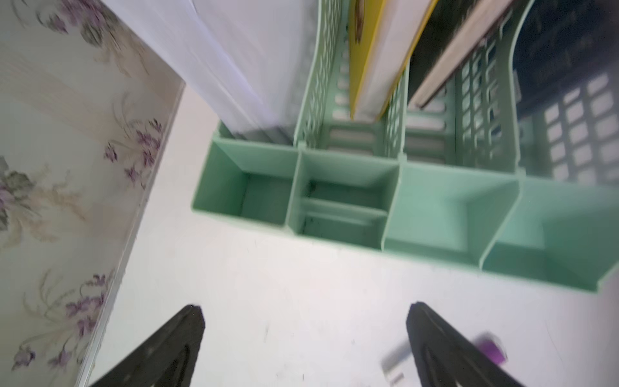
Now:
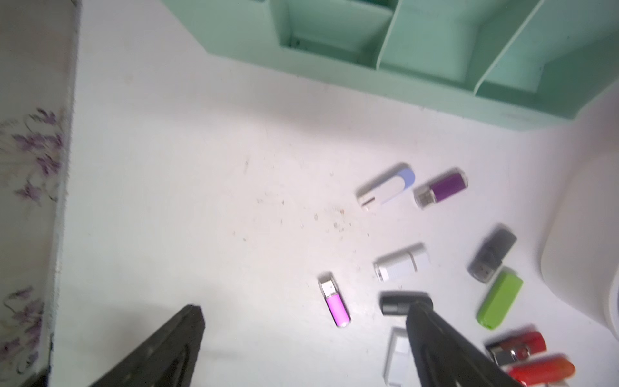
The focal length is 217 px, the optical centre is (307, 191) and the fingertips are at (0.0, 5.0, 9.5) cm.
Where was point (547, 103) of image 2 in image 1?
[561, 272]
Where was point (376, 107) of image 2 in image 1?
[388, 268]
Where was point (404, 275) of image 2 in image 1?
out of view
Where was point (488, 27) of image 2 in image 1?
[475, 205]
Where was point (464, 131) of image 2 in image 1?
[484, 290]
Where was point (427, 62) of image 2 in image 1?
[428, 234]
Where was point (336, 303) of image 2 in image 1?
out of view
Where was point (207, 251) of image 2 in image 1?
out of view
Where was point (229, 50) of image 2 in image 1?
[255, 230]
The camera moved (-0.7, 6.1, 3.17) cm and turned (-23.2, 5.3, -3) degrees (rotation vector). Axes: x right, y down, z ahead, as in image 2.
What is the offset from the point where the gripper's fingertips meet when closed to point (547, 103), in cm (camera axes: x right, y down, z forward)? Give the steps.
Match in image 1: (561, 272)
Lens distortion: small, but non-square pixels can throw off triangulation
Estimated depth ≈ 19.3 cm
Right of the camera ≈ 21.5 cm
Down from the camera ≈ -7.3 cm
Offset = (right, down, depth) - fingertips = (21.5, -7.3, 19.3) - (0.0, 5.0, 9.5) = (21.5, -12.3, 9.8) cm
Between the fingers? no
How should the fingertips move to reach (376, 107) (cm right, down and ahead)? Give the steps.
Match in image 1: (388, 268)
Lens distortion: small, but non-square pixels can throw off triangulation
Estimated depth ≈ 21.6 cm
Right of the camera ≈ 6.9 cm
Down from the camera ≈ -7.8 cm
Offset = (right, down, depth) - fingertips = (6.9, -7.8, 21.6) - (0.0, 5.0, 9.5) = (6.9, -12.8, 12.1) cm
Between the fingers? no
